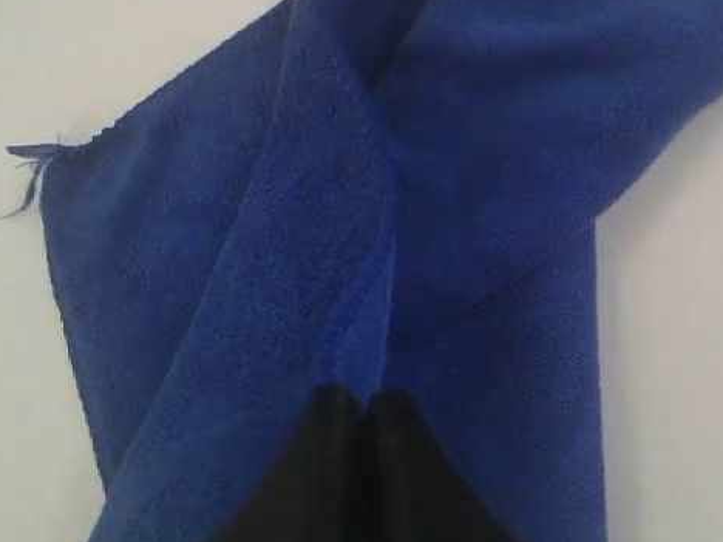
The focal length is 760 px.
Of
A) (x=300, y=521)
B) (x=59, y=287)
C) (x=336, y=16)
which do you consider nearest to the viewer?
(x=300, y=521)

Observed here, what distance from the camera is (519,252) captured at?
188 mm

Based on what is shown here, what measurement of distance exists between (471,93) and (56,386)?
17.8 cm

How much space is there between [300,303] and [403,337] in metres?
0.029

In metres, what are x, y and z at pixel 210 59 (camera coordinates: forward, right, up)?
(0.255, -0.051, 0.071)

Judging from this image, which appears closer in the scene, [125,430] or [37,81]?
[125,430]

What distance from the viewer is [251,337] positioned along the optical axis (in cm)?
20.4

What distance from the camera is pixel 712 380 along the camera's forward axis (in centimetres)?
18.0

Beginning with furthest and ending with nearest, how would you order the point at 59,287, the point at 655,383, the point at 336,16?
the point at 59,287, the point at 336,16, the point at 655,383

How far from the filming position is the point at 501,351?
192 millimetres

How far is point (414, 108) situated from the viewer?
20.6cm

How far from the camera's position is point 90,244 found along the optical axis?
0.264m

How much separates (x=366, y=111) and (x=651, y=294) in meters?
0.089

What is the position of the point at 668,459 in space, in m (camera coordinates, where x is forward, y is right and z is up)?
(0.182, 0.072, -0.044)

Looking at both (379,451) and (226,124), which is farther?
(226,124)

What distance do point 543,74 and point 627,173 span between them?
32 millimetres

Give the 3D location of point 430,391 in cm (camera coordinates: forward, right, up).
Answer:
(19.9, 1.8, -3.1)

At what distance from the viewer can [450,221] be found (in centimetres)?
19.6

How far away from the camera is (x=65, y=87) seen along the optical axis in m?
0.293

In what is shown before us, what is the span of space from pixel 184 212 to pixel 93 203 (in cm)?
4.4

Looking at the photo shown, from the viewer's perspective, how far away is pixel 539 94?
189 millimetres

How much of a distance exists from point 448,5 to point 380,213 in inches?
2.30

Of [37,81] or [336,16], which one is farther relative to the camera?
[37,81]
